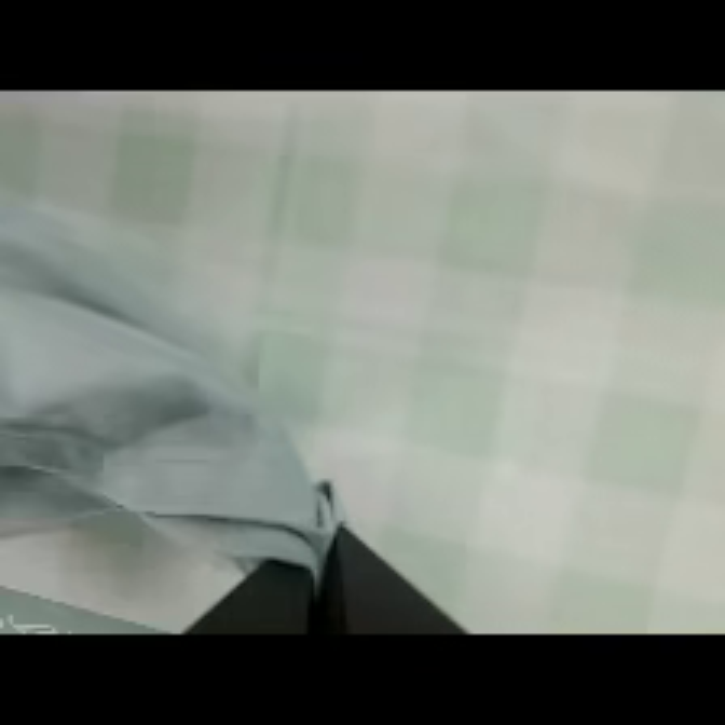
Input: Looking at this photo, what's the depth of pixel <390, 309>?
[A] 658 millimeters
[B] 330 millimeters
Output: B
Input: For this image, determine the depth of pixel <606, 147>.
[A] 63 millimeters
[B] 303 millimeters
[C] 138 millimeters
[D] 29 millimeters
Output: B
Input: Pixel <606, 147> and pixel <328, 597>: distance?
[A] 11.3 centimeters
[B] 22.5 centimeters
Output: B
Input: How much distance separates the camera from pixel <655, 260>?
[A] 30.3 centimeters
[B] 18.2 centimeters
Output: A
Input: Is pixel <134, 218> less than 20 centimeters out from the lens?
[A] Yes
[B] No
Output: B
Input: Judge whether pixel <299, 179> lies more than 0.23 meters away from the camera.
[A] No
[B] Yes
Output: B
